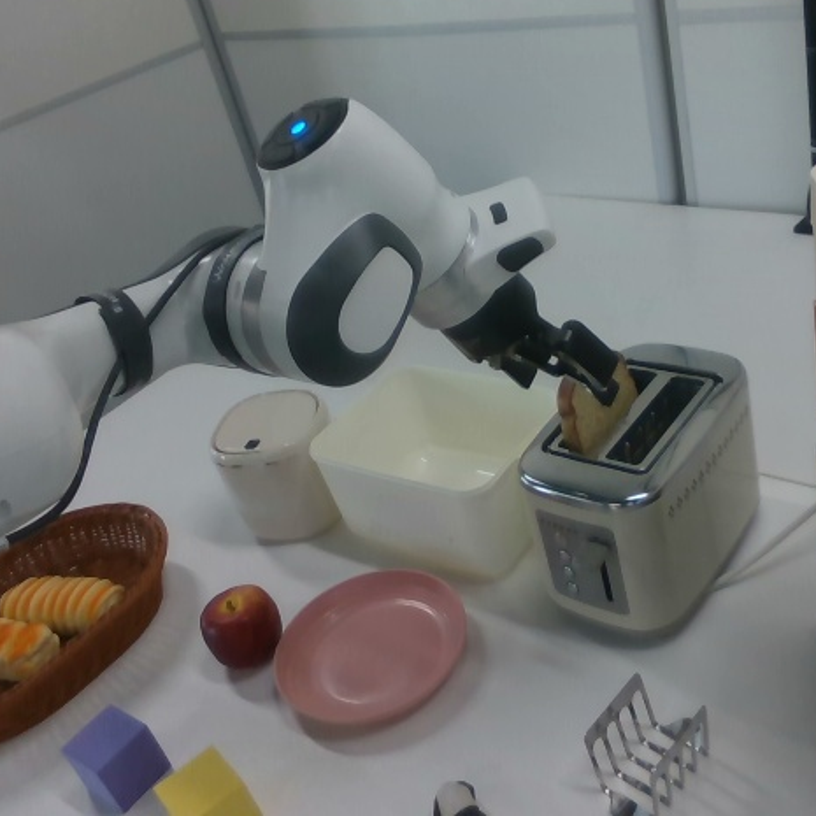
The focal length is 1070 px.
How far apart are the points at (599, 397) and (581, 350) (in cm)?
7.3
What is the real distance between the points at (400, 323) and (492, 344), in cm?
13.1
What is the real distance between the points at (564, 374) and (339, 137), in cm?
27.9
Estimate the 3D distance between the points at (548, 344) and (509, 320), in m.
0.04
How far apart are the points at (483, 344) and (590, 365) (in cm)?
8.4
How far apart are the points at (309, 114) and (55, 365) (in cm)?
23.5
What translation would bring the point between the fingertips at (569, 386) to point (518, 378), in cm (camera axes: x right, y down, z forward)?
-4.3, -0.8, 1.7
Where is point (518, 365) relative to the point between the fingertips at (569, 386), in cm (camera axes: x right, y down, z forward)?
-4.3, -1.8, 1.4
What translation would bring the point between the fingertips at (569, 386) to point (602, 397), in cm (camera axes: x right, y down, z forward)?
2.3, 0.9, -4.6
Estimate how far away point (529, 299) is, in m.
0.81
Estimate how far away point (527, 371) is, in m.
0.94
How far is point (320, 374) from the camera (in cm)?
67.3
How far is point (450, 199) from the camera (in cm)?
73.7
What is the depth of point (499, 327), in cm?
79.1
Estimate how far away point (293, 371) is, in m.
0.68
